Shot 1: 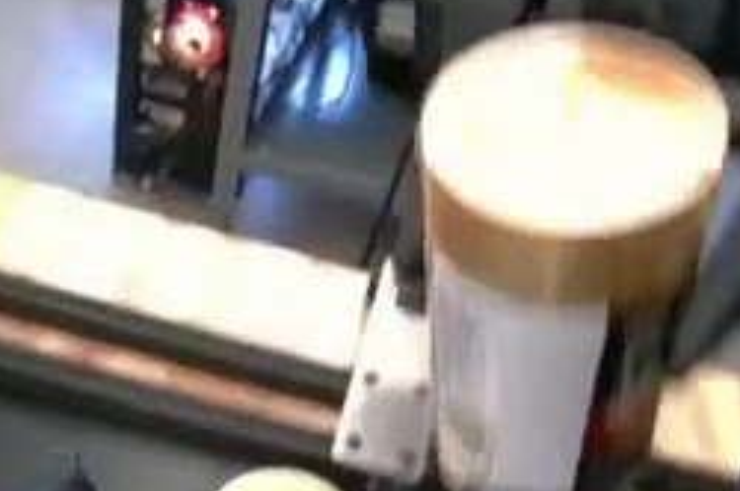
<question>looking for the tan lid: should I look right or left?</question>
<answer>right</answer>
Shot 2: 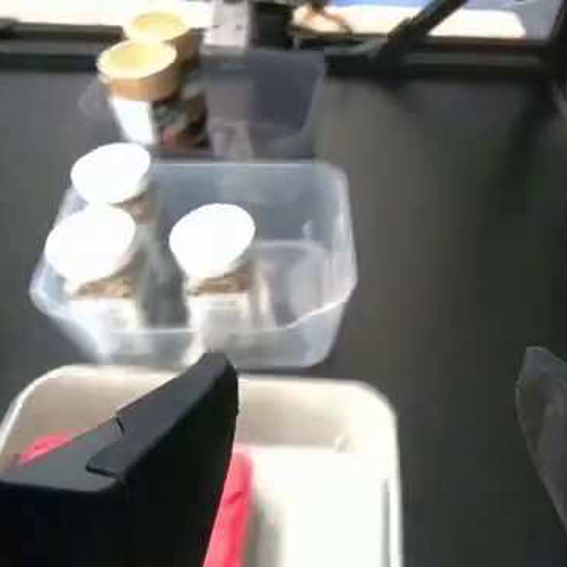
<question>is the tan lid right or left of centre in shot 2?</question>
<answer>left</answer>
